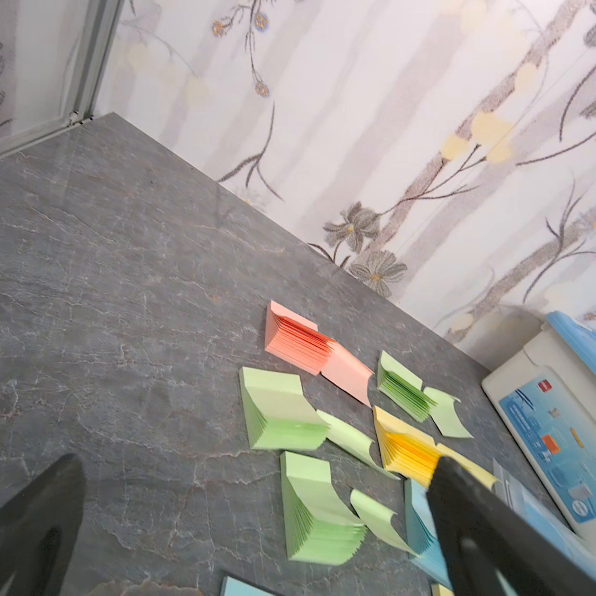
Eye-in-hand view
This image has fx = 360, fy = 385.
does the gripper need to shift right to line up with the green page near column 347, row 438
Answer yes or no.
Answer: Yes
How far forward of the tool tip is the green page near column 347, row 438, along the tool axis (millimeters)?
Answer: 212 millimeters
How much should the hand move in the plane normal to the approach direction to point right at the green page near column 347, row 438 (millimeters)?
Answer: Right 107 millimeters and down 240 millimeters
